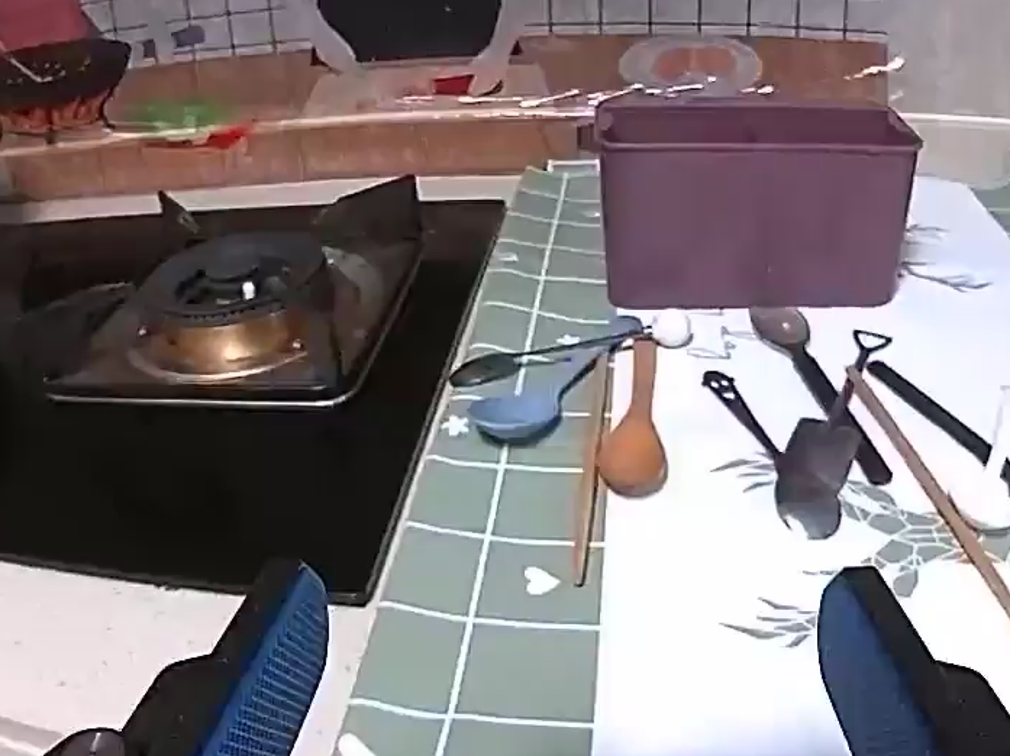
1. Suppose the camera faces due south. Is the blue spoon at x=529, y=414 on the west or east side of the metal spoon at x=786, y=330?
East
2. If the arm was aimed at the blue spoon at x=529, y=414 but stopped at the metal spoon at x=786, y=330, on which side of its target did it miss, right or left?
Right
